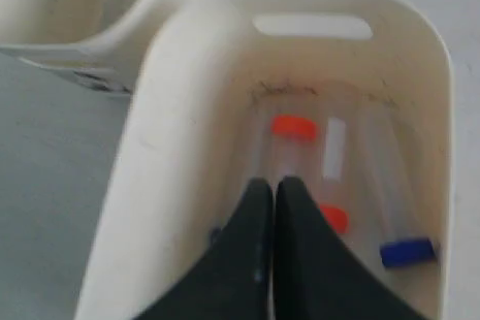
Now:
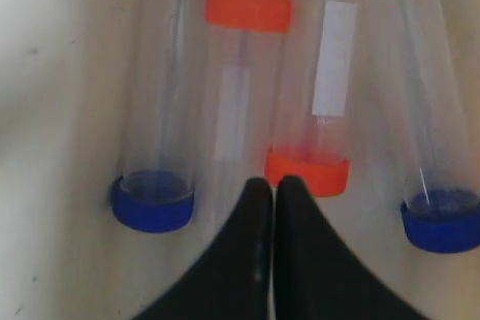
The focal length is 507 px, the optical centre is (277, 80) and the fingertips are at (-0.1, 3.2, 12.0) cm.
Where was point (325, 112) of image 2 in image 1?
[329, 175]
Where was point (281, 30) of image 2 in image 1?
[309, 138]
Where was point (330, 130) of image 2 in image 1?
[333, 188]
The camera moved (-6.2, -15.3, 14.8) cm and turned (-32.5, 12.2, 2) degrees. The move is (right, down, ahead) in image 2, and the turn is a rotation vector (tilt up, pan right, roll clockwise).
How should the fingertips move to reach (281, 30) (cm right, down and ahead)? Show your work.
Match in image 1: (309, 138)
Lens distortion: small
Corrected for the turn = (309, 138) rotated by (32.5, -12.2, -2) degrees = (192, -168)
Shift in y = -168 − 30 = -198 px
Pixels from centre = -168 − 80 = -248 px
Depth = (focal length × move down − pixels from centre × move ahead) / shift = (507 × (-15.3) − (-248) × 14.8) / (-198) = (-7757.1 − (-3670.4)) / (-198) = -4086.7 / (-198) = 20.6 cm
Right of the camera = (x − centre x) × depth / focal length = (281 − 277) × 20.6 / 507 = 0.2 cm
Down from the camera = (y − centre y) × depth / focal length = (30 − 80) × 20.6 / 507 = -2.0 cm
Offset = (right, down, depth) − fingertips = (0.2, -2.0, 20.6) − (-0.1, 3.2, 12.0) = (0.3, -5.2, 8.6) cm
Would closing now pinch that exact spot? no
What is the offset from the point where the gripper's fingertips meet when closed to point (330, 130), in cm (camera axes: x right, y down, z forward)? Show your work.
Match in image 1: (333, 188)
Lens distortion: small
Corrected for the turn = (333, 188) rotated by (32.5, -12.2, -2) degrees = (220, -111)
Shift in y = -111 − 130 = -241 px
Pixels from centre = -111 − 80 = -191 px
Depth = (focal length × move down − pixels from centre × move ahead) / shift = (507 × (-15.3) − (-191) × 14.8) / (-241) = (-7757.1 − (-2826.8)) / (-241) = -4930.3 / (-241) = 20.5 cm
Right of the camera = (x − centre x) × depth / focal length = (330 − 277) × 20.5 / 507 = 2.1 cm
Down from the camera = (y − centre y) × depth / focal length = (130 − 80) × 20.5 / 507 = 2.0 cm
Offset = (right, down, depth) − fingertips = (2.1, 2.0, 20.5) − (-0.1, 3.2, 12.0) = (2.2, -1.2, 8.5) cm
Would closing now pinch that exact spot? no
